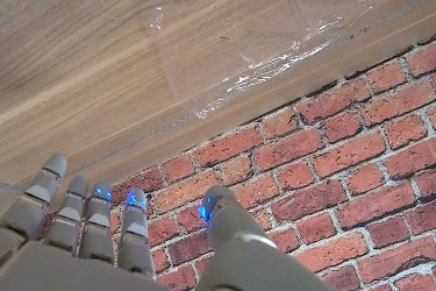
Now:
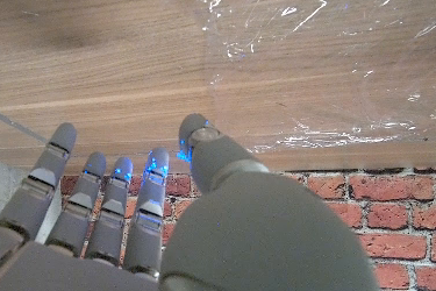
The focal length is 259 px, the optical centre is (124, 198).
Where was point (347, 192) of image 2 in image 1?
[300, 121]
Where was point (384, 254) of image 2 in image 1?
[353, 161]
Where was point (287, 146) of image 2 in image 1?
[238, 91]
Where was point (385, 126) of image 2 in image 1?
[319, 31]
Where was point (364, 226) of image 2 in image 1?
[327, 144]
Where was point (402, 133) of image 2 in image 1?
[333, 35]
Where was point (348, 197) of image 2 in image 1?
[302, 124]
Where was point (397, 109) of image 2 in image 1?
[327, 6]
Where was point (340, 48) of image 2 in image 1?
out of view
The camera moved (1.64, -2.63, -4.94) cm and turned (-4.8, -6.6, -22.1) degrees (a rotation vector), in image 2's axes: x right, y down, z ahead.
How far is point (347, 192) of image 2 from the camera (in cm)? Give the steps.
Same point in image 1: (300, 121)
Lens distortion: small, but non-square pixels can throw off triangulation
Depth ≈ 67.9 cm
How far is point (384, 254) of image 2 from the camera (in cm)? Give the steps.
Same point in image 1: (353, 161)
Lens distortion: small, but non-square pixels can throw off triangulation
Depth ≈ 65.1 cm
